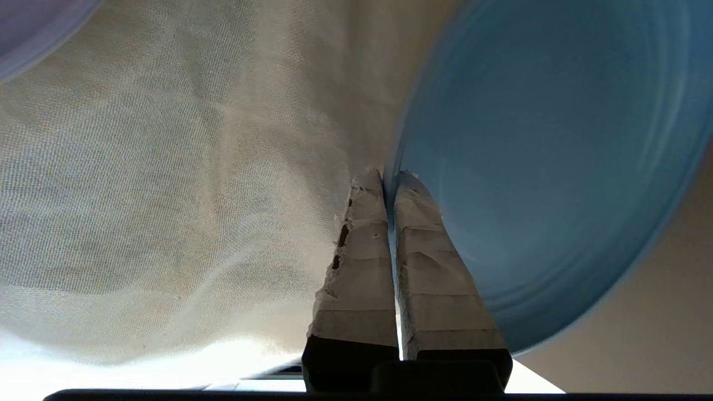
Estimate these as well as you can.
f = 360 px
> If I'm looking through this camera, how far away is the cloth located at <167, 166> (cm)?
Somewhere near 13.2 cm.
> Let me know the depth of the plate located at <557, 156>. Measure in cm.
I'd say 19.1 cm.
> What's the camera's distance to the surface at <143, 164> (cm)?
Maybe 12.8 cm.
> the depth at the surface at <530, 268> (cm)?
I'd say 21.2 cm.
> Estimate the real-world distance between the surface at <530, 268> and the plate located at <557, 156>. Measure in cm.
My estimate is 6.7 cm.
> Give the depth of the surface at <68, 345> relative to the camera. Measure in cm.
Approximately 15.3 cm.
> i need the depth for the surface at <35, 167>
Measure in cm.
That's 11.2 cm.
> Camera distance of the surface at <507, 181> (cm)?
Roughly 18.7 cm from the viewpoint.
